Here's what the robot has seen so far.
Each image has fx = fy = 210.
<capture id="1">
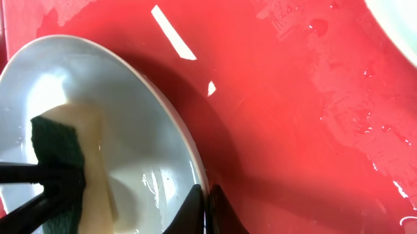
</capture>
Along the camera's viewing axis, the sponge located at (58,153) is 12.2 centimetres out.
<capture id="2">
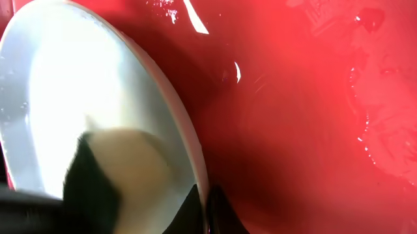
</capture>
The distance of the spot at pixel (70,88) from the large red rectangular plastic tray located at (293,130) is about 12.7 centimetres.
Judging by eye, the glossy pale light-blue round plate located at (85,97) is 12.2 centimetres from the camera.
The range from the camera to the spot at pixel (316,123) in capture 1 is 8.3 centimetres.
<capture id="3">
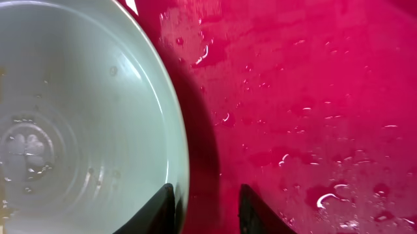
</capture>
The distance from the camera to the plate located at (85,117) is 10.5 centimetres.
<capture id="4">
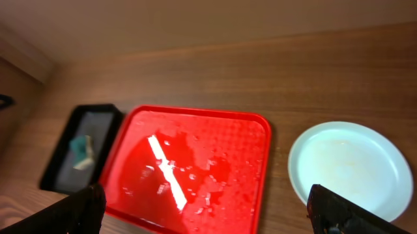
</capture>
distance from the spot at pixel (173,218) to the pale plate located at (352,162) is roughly 37.3 centimetres
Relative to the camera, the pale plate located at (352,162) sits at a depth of 38.7 centimetres.
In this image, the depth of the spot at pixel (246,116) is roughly 49.3 centimetres.
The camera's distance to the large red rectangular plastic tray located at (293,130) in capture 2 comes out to 7.5 centimetres.
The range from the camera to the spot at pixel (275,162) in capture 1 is 9.2 centimetres.
